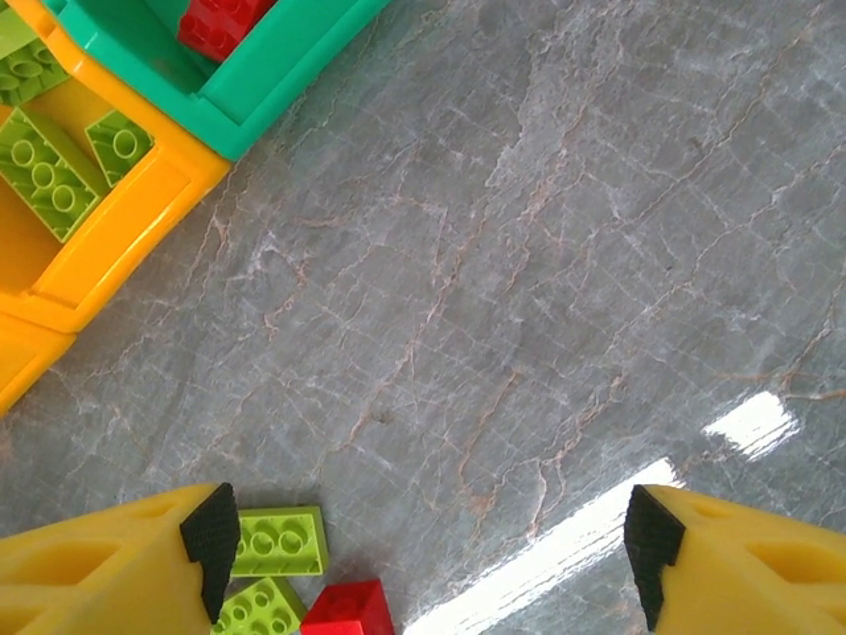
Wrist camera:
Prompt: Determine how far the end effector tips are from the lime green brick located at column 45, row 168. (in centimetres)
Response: About 27.3 cm straight-line.

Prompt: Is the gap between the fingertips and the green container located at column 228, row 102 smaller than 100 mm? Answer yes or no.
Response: No

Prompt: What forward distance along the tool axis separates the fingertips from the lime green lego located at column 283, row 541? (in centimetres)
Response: It's 11.6 cm.

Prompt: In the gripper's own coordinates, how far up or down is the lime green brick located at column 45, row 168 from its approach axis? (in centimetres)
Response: It's 2.6 cm up in the gripper's frame.

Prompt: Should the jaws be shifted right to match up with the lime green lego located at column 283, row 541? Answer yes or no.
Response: No

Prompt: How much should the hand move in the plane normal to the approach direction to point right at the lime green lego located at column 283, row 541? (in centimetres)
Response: Move the gripper 7.4 cm left and 14.7 cm down.

